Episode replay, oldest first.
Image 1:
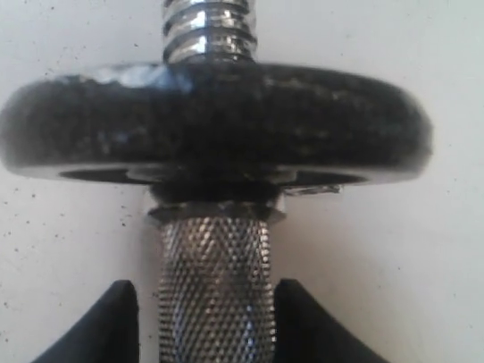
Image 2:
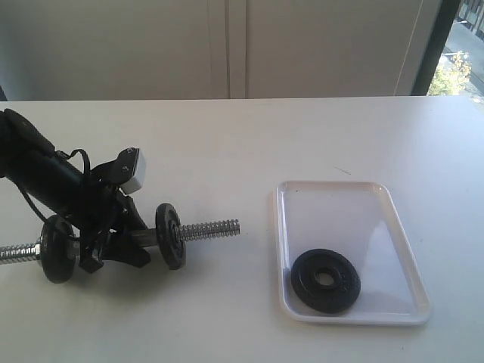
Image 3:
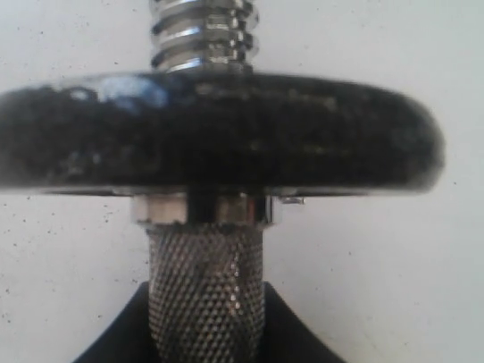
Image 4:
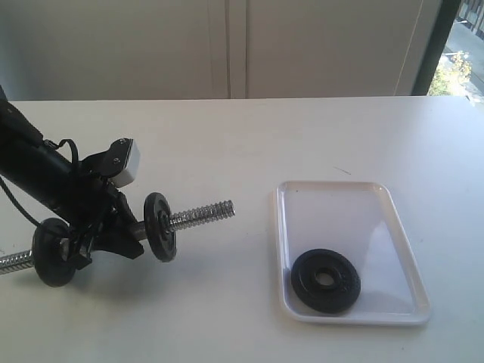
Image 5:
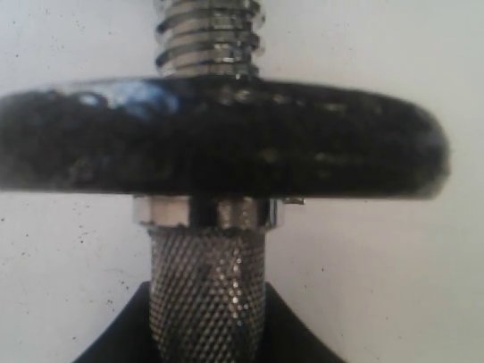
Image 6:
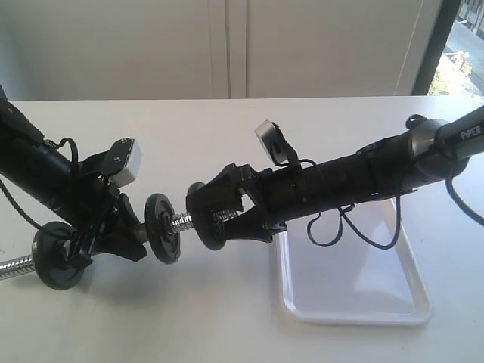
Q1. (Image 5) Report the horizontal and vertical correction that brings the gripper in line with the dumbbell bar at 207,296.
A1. Right: 0 inches, up: 1 inch

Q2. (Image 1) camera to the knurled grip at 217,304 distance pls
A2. Around 3 inches

